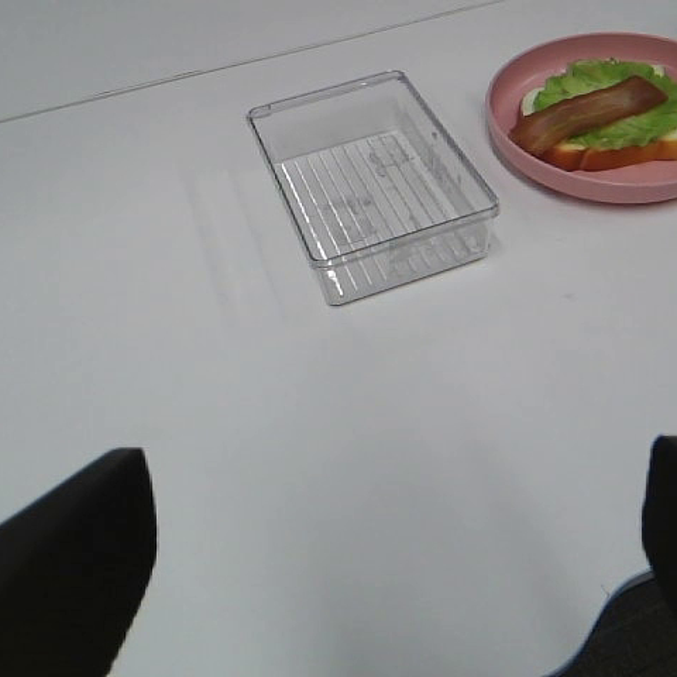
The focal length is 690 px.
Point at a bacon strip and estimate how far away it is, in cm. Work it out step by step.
Position in the image: (581, 113)
Edge pixels: (515, 143), (653, 85)
Size in the image = sqrt((653 - 515)^2 + (143 - 85)^2) = 150 px
Physical size: about 12.3 cm
Distance from the camera = focal length * physical size / size in the image = 690 * 12.3 / 150 = 56.6 cm
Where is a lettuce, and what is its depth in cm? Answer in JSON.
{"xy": [584, 76], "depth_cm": 58.8}
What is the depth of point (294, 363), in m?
0.448
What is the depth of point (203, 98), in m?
0.656
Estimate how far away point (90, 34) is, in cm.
74.6
